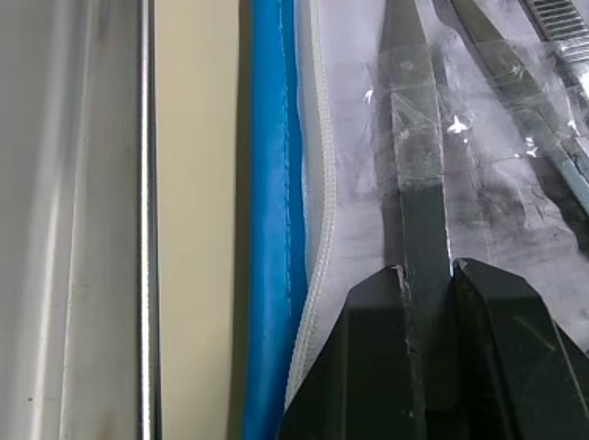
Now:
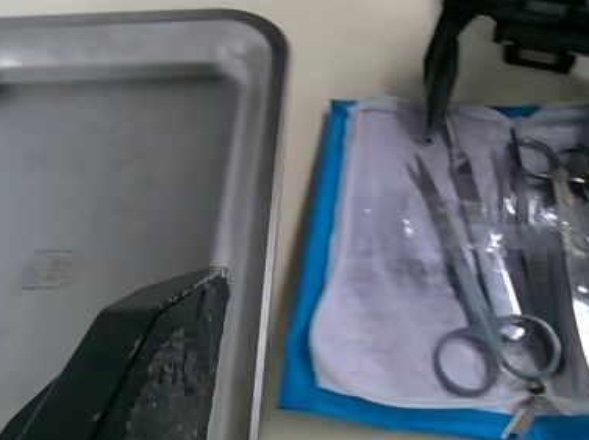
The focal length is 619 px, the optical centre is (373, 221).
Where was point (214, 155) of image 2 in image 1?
[37, 27]
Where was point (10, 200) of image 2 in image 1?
out of view
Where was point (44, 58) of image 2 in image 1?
out of view
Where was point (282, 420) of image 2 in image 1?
out of view
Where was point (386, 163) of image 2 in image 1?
out of view
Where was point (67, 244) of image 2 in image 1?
out of view
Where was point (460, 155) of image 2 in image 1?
out of view
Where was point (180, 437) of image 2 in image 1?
on the gripper
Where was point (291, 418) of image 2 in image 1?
out of view
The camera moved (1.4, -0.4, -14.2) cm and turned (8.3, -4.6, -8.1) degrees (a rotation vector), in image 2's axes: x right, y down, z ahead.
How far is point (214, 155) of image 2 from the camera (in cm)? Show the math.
Match in image 1: (37, 27)
Lens distortion: too large to triangulate
Depth: about 30.8 cm
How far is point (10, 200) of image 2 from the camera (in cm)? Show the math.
Match in image 1: out of view, so can't triangulate
Depth: about 30.2 cm
